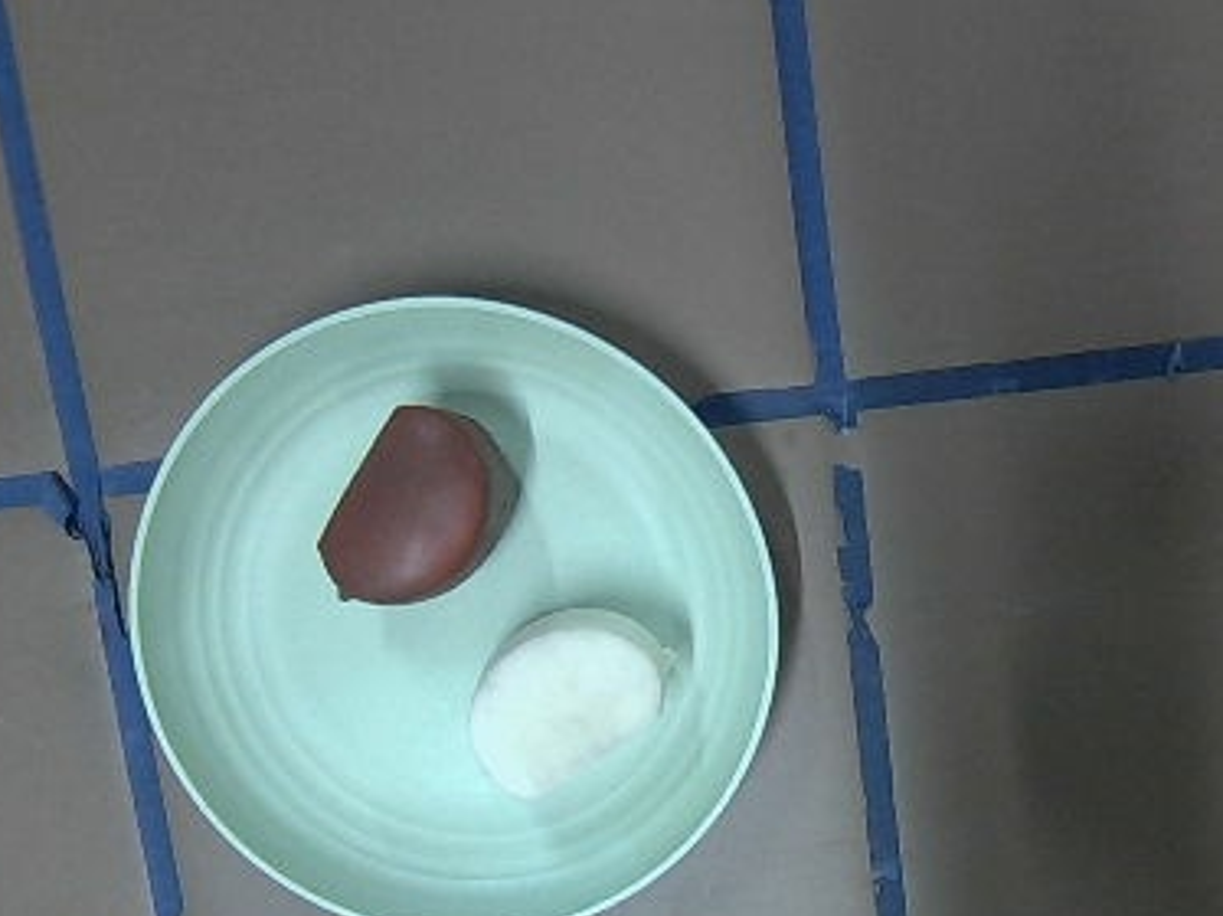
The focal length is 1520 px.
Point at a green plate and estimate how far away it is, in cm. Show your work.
Location: (305, 704)
Edges: (132, 618), (776, 618)
Size in the image = 776 - 132 = 644 px
Physical size: about 20.0 cm
Distance = focal length * physical size / size in the image = 1520 * 20.0 / 644 = 47.2 cm
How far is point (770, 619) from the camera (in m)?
0.468
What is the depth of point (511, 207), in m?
0.469
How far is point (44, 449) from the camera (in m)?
0.486
